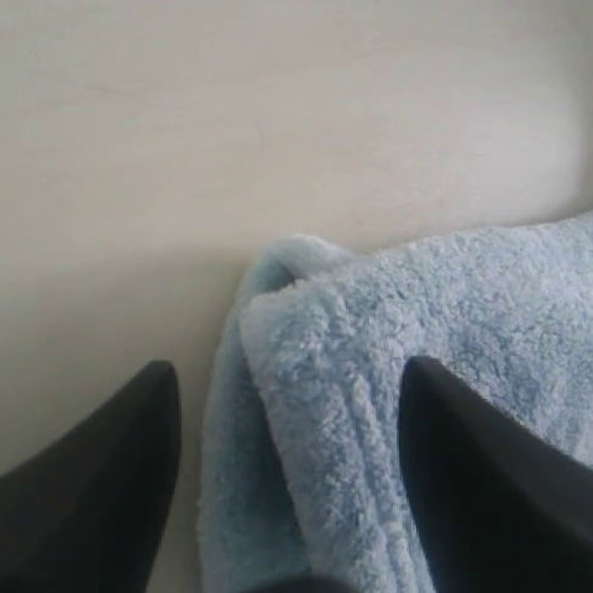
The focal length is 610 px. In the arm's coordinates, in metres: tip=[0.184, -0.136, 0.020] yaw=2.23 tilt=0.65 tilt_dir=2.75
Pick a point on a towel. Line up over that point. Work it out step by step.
Towel: pixel (560, 318)
Going straight down, the gripper lands at: (299, 430)
Offset right in the picture ≈ 0.074 m
Offset up in the picture ≈ 0.017 m
Picture right, in the arm's axes = (cos(yaw), sin(yaw)) = (cos(2.23), sin(2.23)) = (-0.612, 0.790)
Picture up, in the arm's axes = (-sin(yaw), cos(yaw)) = (-0.790, -0.612)
Move = offset right × picture right + offset up × picture up = 0.074 × (-0.612, 0.790) + 0.017 × (-0.790, -0.612) = (-0.059, 0.048) m
Goal = tip + move = (0.184, -0.136) + (-0.059, 0.048) = (0.125, -0.088) m
Length of the move = √((-0.059)² + 0.048²) = 0.076 m
Lined up before moving (within 0.02 m)? 0.076 ≥ 0.02, so no
